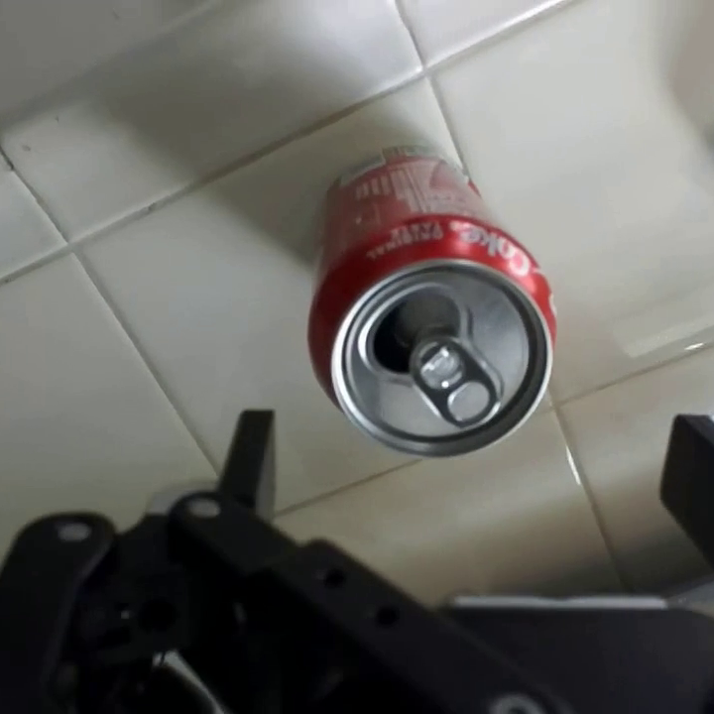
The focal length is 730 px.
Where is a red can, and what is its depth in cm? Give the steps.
Pixel: (430, 310)
Opposite edges: (323, 387), (510, 236)
Size in the image = √((510 − 323)² + (387 − 236)²) = 240 px
Real size ≈ 5.8 cm
Distance = focal length × real size / size in the image = 730 × 5.8 / 240 = 17.6 cm
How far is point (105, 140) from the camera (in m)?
0.267
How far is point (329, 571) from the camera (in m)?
0.092
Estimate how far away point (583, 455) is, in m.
0.337
